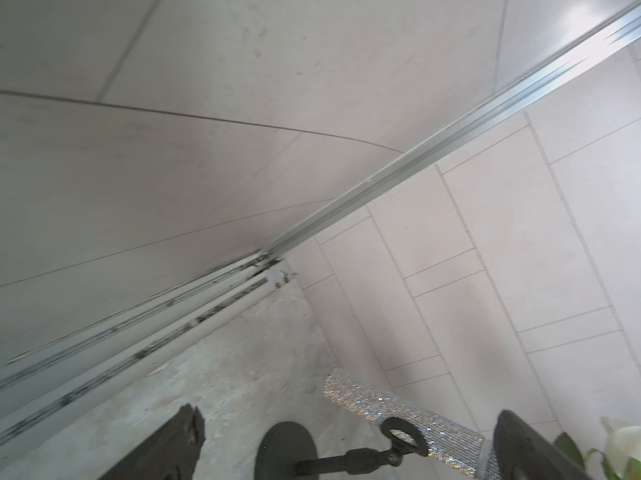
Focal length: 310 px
TCP correction for the small black stand located at (290,466): Left 3 in, down 14 in.
tool tip to the small black stand located at (290,466) along axis: 7 in.
